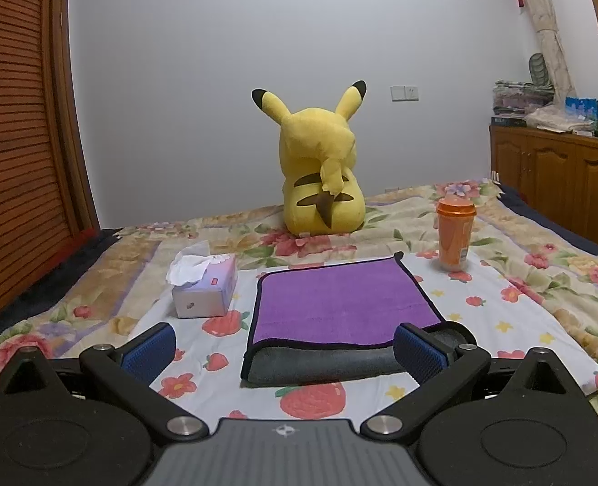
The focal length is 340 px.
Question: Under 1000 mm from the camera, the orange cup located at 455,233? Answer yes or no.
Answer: Yes.

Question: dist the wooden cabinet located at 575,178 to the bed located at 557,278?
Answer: Estimated: 1010 mm.

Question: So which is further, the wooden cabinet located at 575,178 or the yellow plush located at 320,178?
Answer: The wooden cabinet.

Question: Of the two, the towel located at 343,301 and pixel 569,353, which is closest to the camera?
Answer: Looks like pixel 569,353.

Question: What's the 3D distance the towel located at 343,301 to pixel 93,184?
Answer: Roughly 1868 mm in a straight line.

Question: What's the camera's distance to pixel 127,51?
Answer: About 1525 mm.

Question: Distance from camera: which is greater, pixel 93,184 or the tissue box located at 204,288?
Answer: Pixel 93,184 is the more distant one.

